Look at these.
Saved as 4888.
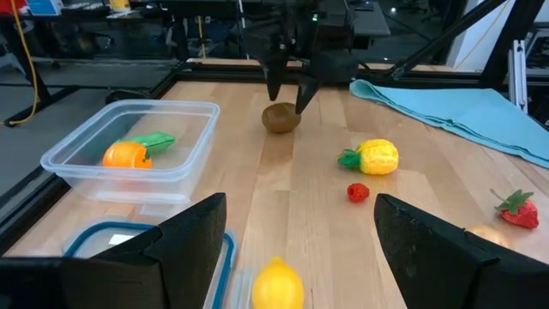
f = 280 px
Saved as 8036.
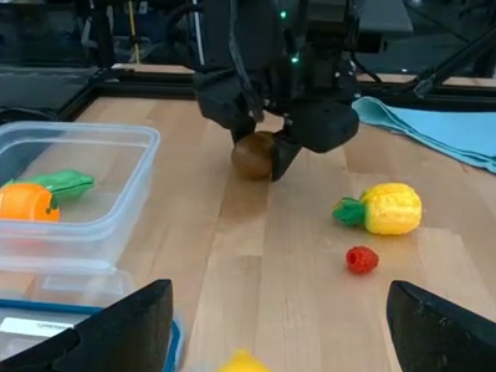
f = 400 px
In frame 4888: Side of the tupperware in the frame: left.
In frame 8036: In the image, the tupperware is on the left.
